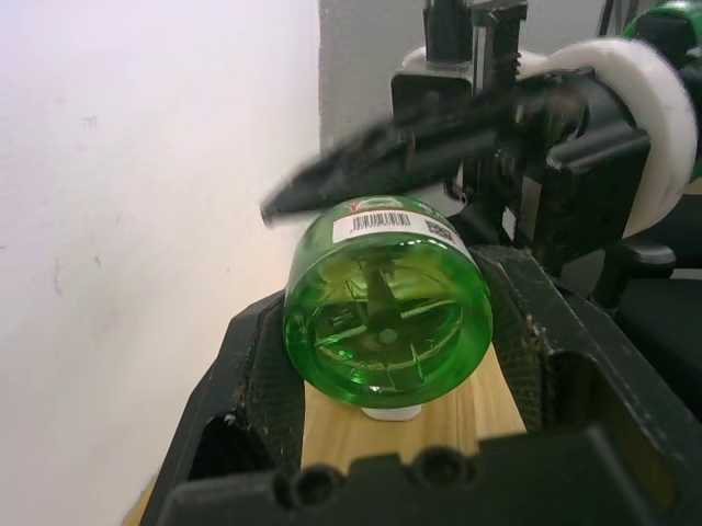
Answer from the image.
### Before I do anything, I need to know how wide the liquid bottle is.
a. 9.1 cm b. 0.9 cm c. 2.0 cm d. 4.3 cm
d

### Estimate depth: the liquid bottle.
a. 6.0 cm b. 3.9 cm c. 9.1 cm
c

